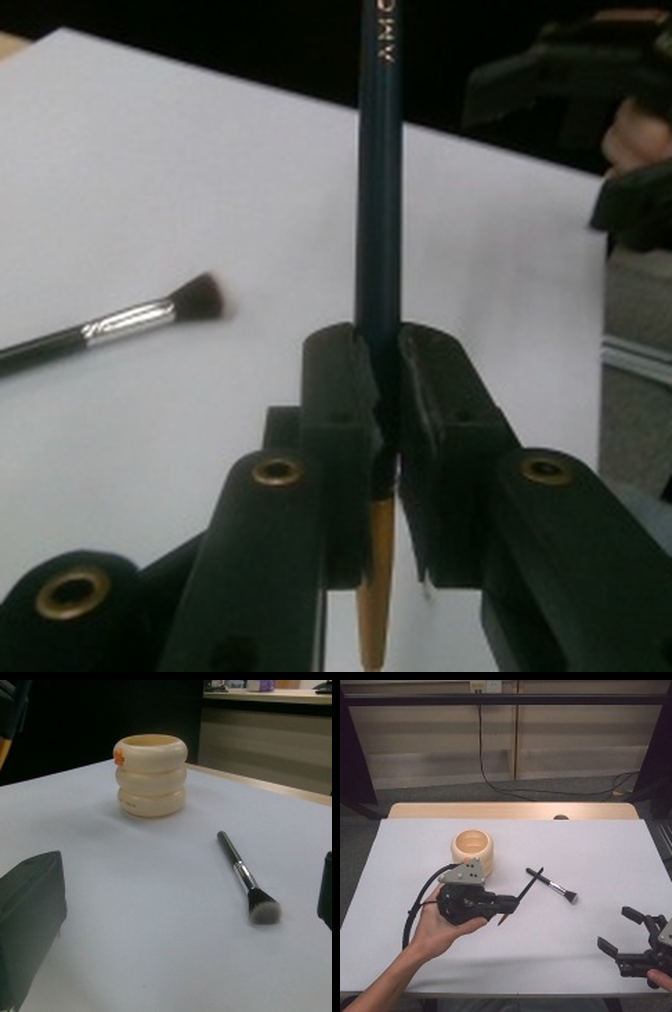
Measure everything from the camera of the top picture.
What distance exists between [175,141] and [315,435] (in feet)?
1.39

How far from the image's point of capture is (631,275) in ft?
4.99

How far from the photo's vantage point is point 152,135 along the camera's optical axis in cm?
44.4

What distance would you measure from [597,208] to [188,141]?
12.42 inches

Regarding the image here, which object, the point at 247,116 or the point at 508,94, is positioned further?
the point at 247,116

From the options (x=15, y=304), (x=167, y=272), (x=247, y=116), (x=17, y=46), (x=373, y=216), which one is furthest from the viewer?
(x=17, y=46)

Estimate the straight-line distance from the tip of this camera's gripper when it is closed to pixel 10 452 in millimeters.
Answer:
211

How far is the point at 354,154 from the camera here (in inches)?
18.30

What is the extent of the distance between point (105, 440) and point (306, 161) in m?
0.27

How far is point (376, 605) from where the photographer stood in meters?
0.10

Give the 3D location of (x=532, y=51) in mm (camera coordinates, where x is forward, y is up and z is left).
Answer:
(290, 135, -94)

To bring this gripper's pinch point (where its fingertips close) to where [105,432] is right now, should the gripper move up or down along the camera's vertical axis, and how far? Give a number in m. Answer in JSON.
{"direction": "down", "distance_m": 0.036}

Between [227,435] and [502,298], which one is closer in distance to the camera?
[227,435]

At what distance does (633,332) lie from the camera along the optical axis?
1373 millimetres

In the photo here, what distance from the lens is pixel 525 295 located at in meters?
0.38

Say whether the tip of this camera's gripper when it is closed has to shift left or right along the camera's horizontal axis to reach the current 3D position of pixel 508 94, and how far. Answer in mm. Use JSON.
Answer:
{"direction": "right", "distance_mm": 74}

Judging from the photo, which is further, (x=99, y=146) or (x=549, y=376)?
(x=99, y=146)

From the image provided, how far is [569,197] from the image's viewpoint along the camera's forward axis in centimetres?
46.9

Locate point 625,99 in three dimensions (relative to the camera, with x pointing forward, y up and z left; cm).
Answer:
(30.1, 11.7, -14.3)

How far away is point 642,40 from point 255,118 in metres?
0.29

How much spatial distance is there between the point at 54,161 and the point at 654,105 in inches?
14.15

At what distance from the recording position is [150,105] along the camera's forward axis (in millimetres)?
472

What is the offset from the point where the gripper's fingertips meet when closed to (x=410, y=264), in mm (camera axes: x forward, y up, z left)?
(272, 52, -40)

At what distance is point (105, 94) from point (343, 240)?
0.24 meters

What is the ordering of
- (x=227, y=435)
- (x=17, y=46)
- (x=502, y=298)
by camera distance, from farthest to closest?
(x=17, y=46)
(x=502, y=298)
(x=227, y=435)

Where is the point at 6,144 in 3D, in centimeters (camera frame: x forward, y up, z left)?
(41.0, 13.2, 22.7)

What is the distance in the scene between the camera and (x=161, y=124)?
455 mm
